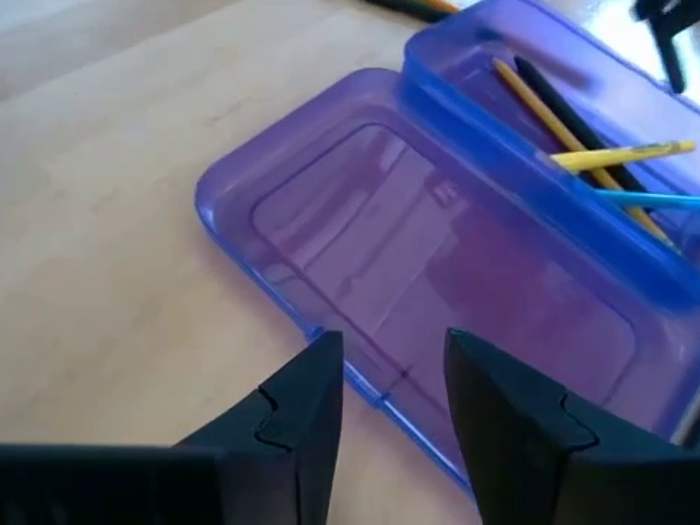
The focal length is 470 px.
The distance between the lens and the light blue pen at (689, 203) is 0.293 metres.
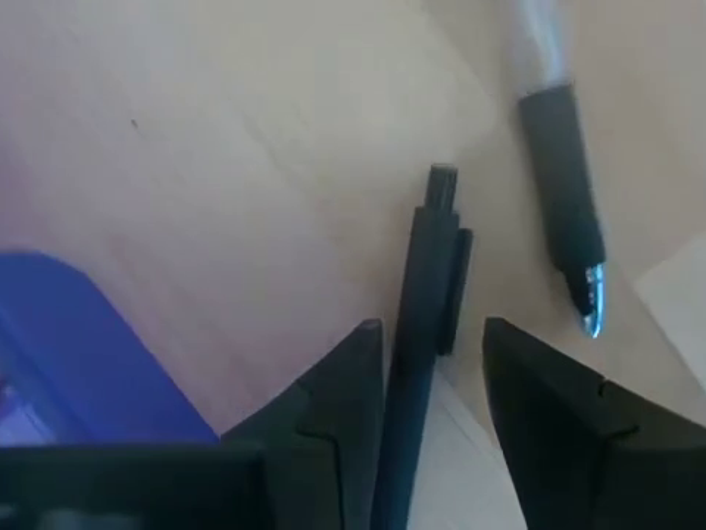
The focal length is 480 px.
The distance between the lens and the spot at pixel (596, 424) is 0.060 metres.
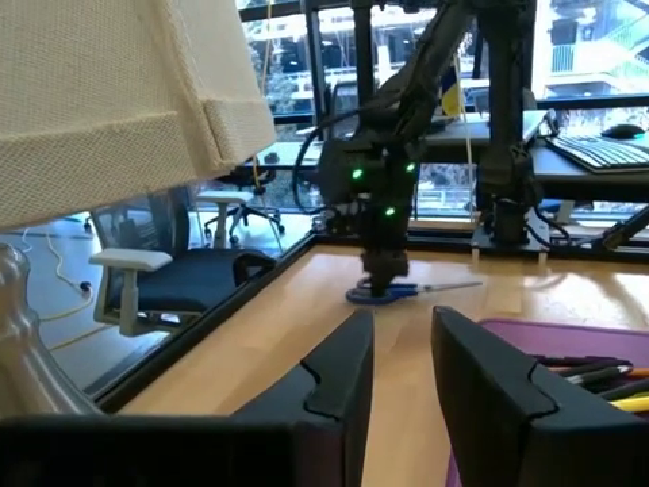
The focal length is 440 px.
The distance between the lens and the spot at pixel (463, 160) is 1.075 metres.
